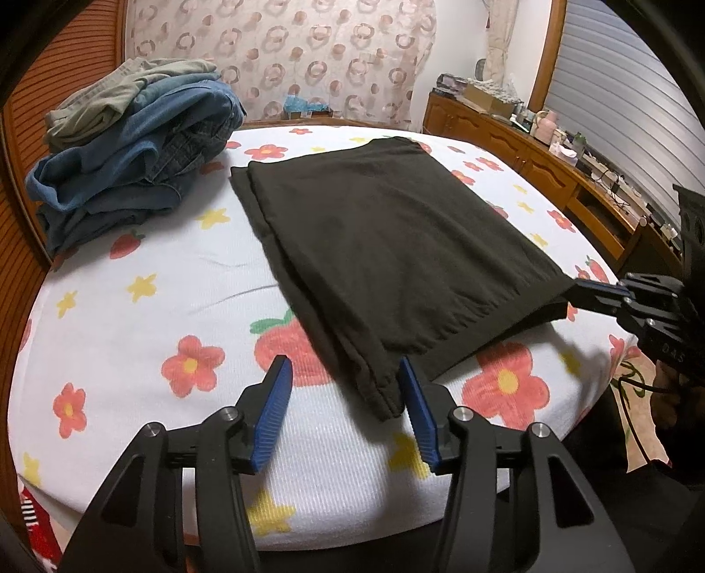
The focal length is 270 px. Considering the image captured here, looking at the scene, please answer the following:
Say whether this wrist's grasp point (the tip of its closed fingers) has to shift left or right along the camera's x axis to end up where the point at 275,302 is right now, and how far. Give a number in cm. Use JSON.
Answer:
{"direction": "left", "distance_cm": 3.9}

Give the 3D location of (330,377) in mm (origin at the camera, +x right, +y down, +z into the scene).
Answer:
(-7, 39, 128)

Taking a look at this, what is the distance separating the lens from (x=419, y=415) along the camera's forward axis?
8.3 centimetres

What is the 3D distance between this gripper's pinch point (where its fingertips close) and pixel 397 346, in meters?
0.029

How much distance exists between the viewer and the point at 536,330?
16.3cm

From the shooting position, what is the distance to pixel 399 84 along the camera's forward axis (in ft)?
5.222

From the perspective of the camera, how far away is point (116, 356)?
0.111 meters

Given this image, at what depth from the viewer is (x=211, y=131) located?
174 mm

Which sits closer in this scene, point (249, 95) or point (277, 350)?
point (277, 350)

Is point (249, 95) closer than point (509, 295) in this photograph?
No

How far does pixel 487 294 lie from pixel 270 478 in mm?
162

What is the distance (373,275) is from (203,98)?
179 mm

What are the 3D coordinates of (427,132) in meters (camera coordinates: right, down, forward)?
(0.678, -1.354, 1.896)

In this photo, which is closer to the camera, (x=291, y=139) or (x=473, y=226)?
(x=473, y=226)

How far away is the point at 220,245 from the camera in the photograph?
17.6 cm

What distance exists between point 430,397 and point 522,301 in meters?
0.115

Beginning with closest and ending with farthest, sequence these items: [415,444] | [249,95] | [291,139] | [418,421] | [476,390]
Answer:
[418,421] < [415,444] < [476,390] < [291,139] < [249,95]

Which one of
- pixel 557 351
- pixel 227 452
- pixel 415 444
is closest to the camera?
pixel 227 452

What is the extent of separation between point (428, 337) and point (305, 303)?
2.77 inches

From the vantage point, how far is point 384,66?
1.469 meters

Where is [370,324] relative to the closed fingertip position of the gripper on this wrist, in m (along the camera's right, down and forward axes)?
(0.013, -0.020, 0.009)

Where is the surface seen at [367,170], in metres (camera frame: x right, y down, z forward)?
(0.023, -0.129, 0.261)

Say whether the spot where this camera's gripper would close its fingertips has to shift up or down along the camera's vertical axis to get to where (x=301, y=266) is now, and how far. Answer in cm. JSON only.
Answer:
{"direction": "up", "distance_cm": 5.3}

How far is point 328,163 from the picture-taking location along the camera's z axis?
0.866 feet

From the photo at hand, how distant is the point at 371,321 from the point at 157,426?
0.111 meters

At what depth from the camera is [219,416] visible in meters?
0.072

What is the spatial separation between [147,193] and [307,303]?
0.167 meters
